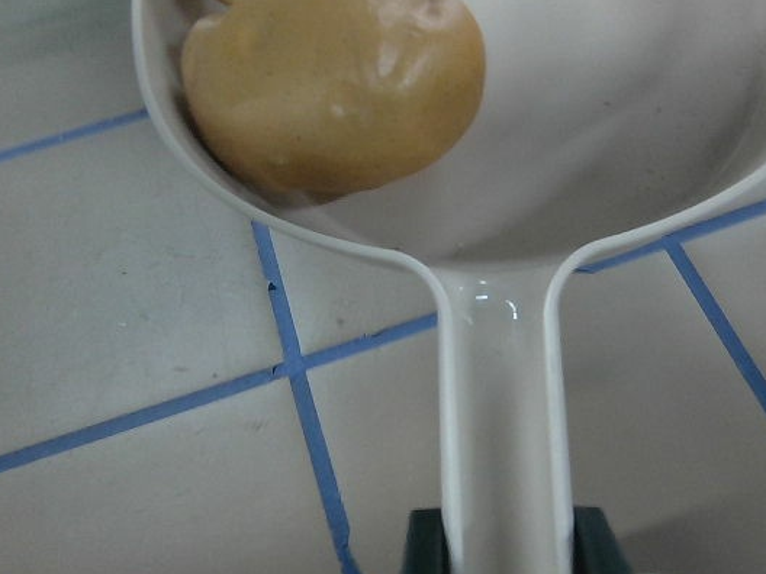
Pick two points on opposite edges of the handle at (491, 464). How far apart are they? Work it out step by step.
True size ≈ 2.7 cm
Edge pixels: (441, 466), (567, 461)
Size in the image = sqrt((567 - 441)^2 + (466 - 461)^2) = 126 px
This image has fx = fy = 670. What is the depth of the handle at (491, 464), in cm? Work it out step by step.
Distance = focal length * true size / size in the image = 670 * 2.7 / 126 = 14.4 cm
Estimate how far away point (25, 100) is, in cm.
56.8
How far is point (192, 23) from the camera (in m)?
0.229
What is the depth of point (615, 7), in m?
0.239
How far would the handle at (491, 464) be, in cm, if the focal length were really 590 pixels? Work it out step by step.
Distance = focal length * true size / size in the image = 590 * 2.7 / 126 = 12.6 cm
